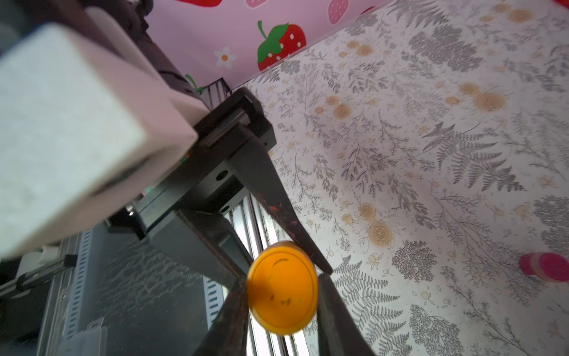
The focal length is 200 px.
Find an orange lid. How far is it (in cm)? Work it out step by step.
Position in the image: (281, 278)
Endpoints: (247, 288), (317, 288)
Span in pixels = 317 − 247 = 70 px
Actual span ≈ 3.0 cm
Distance from the camera = focal length × actual span / span in pixels = 200 × 3.0 / 70 = 8.6 cm
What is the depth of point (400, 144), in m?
0.367
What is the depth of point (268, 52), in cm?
57.4
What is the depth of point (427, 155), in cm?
34.7
